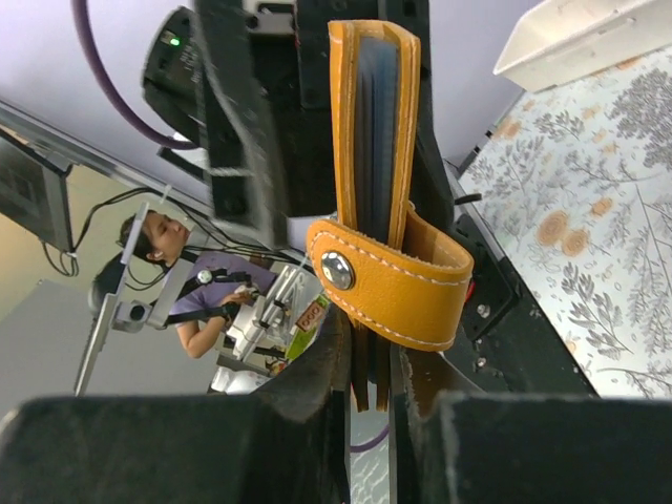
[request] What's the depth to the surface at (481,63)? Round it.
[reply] About 27 inches.
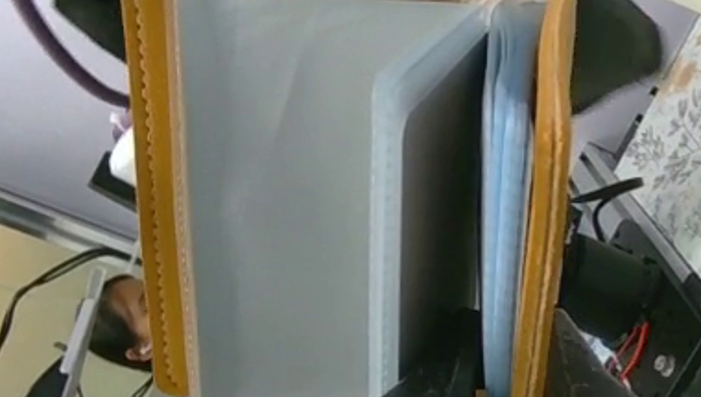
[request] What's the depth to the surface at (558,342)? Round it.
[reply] About 5 inches.
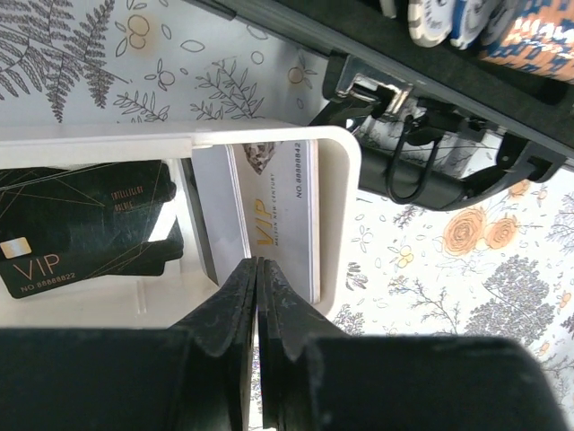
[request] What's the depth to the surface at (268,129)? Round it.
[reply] About 6 inches.
